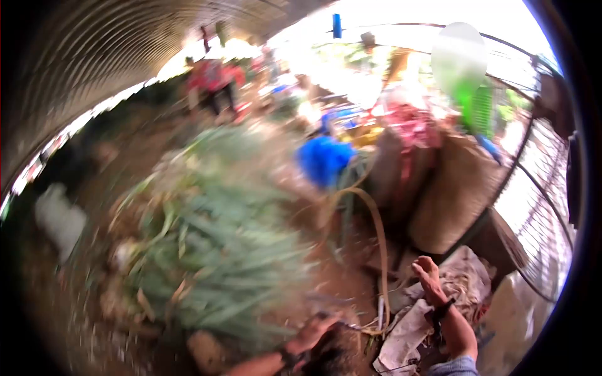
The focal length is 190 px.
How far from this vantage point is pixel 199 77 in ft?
6.003

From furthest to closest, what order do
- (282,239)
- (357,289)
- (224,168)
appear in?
1. (224,168)
2. (357,289)
3. (282,239)

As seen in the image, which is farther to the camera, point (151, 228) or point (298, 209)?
point (298, 209)

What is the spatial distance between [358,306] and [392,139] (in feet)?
2.782

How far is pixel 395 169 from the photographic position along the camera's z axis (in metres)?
0.860

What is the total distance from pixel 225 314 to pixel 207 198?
51.7cm

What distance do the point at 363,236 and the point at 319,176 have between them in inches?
17.74

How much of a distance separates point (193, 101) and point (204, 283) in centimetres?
249.7

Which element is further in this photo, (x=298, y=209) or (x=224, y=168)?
(x=224, y=168)

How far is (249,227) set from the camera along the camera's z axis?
0.755 meters

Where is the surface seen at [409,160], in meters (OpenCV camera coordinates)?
(0.588, -0.096, 0.802)

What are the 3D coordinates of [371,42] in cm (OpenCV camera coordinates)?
(83.8, -139.3, 144.0)

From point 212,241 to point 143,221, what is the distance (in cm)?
46.1

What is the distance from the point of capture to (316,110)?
6.872 feet

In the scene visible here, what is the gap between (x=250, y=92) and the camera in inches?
150.81

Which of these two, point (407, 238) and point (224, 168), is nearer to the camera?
point (407, 238)

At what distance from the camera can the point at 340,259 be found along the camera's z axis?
3.238ft

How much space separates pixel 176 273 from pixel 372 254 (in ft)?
3.248

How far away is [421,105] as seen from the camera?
2.820 ft

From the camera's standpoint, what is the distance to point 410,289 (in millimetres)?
680

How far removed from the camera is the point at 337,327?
37.7cm

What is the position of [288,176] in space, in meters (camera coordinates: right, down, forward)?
(0.002, -0.027, 1.162)

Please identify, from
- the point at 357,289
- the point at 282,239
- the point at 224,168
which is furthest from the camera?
the point at 224,168
